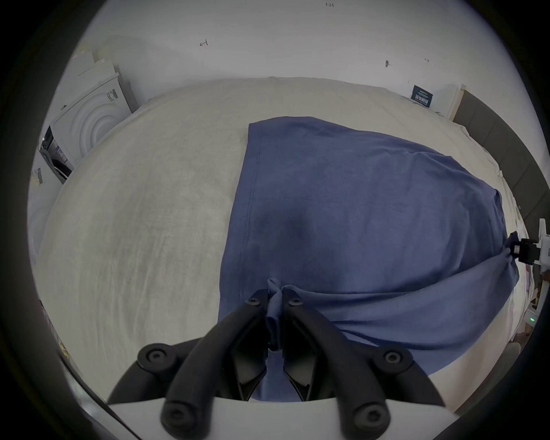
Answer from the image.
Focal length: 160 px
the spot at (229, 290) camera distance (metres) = 0.120
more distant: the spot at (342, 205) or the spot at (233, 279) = spot at (342, 205)
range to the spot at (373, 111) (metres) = 0.310
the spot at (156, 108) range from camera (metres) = 0.448
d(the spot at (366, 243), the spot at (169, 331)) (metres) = 0.198
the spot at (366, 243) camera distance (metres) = 0.136
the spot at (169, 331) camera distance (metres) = 0.101
